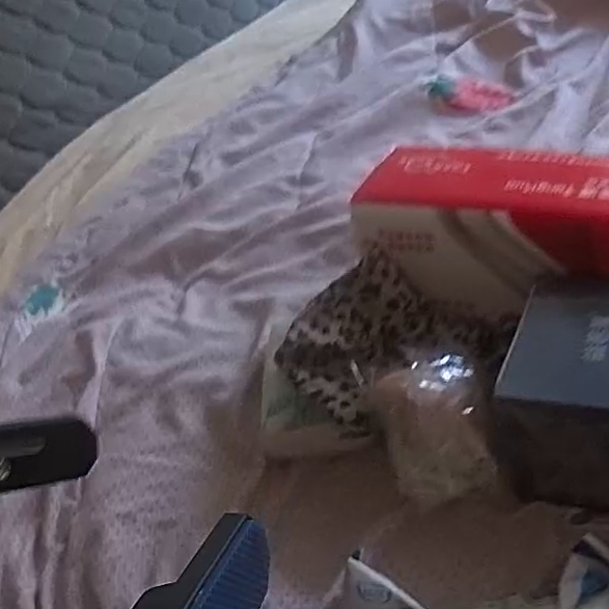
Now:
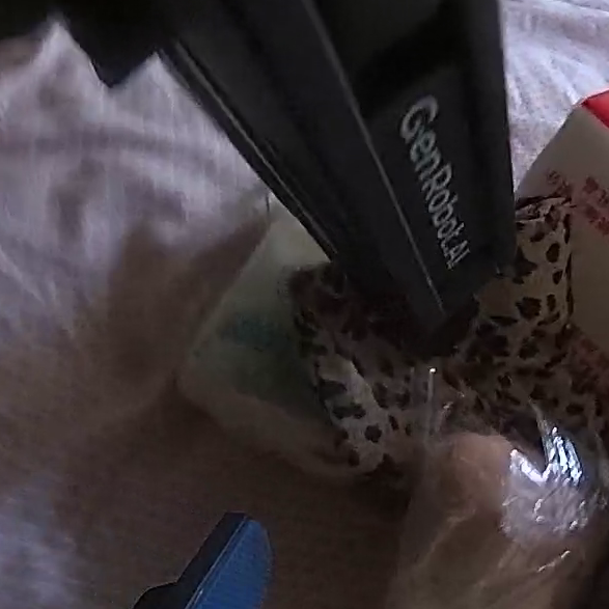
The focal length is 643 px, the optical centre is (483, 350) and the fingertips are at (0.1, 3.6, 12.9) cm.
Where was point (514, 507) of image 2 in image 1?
[415, 393]
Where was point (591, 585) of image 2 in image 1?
[488, 410]
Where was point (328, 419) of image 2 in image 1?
[330, 414]
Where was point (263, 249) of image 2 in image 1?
[266, 369]
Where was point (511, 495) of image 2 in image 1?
[411, 389]
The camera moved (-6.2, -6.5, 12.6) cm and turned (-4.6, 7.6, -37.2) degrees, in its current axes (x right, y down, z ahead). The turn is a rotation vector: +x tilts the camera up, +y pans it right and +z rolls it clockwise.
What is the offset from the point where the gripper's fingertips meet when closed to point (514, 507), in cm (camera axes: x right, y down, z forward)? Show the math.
In image 1: (415, 393)
Lens distortion: small
Without the rotation = (415, 393) rotated by (4.6, -7.6, 37.2) degrees = (337, 267)
Parallax in y = 267 − 507 = -240 px
Pixels from centre = 267 − 350 = -83 px
Depth = (focal length × move down − pixels from centre × move ahead) / parallax = (643 × (-6.5) − (-83) × 12.6) / (-240) = (-4179.5 − (-1045.8)) / (-240) = -3133.7 / (-240) = 13.1 cm
Right of the camera = (x − centre x) × depth / focal length = (514 − 483) × 13.1 / 643 = 0.6 cm
Down from the camera = (y − centre y) × depth / focal length = (507 − 350) × 13.1 / 643 = 3.2 cm
Offset = (right, down, depth) − fingertips = (0.6, 3.2, 13.1) − (0.1, 3.6, 12.9) = (0.5, -0.4, 0.2) cm
Between the fingers? yes
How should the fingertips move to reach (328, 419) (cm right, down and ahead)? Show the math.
In image 1: (330, 414)
Lens distortion: small
Without the rotation = (330, 414) rotated by (4.6, -7.6, 37.2) degrees = (250, 230)
Parallax in y = 230 − 419 = -189 px
Pixels from centre = 230 − 350 = -120 px
Depth = (focal length × move down − pixels from centre × move ahead) / parallax = (643 × (-6.5) − (-120) × 12.6) / (-189) = (-4179.5 − (-1512)) / (-189) = -2667.5 / (-189) = 14.1 cm
Right of the camera = (x − centre x) × depth / focal length = (328 − 483) × 14.1 / 643 = -3.4 cm
Down from the camera = (y − centre y) × depth / focal length = (419 − 350) × 14.1 / 643 = 1.5 cm
Offset = (right, down, depth) − fingertips = (-3.4, 1.5, 14.1) − (0.1, 3.6, 12.9) = (-3.5, -2.1, 1.2) cm
Between the fingers? no
